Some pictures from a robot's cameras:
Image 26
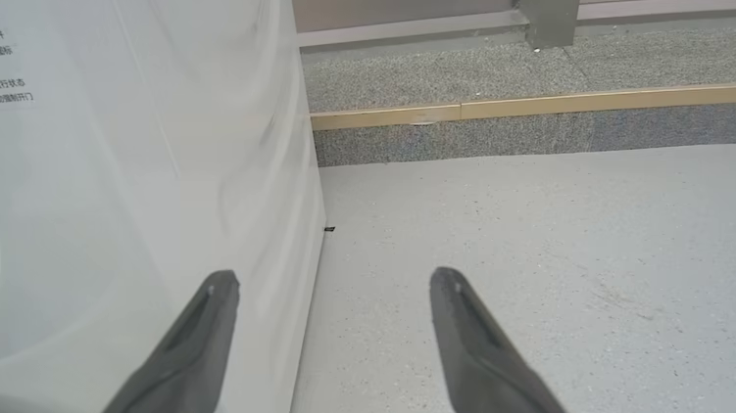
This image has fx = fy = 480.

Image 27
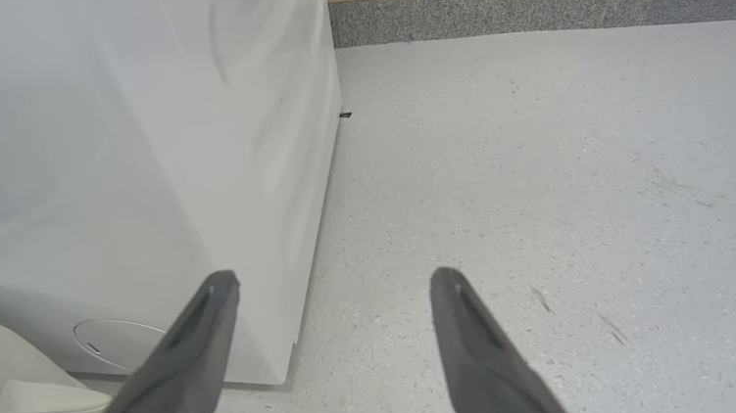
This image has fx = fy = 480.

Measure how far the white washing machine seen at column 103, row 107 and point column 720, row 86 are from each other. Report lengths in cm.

79.5

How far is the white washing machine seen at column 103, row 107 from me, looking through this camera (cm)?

19.7

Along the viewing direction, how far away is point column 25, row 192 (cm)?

24.1

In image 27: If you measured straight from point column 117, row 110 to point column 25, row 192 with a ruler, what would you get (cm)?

9.1

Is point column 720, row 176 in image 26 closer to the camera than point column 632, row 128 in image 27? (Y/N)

N

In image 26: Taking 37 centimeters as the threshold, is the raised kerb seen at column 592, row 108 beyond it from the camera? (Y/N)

Y

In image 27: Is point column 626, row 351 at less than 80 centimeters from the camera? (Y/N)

Y

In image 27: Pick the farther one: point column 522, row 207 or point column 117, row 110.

point column 522, row 207

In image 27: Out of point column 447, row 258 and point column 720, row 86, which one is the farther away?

point column 720, row 86

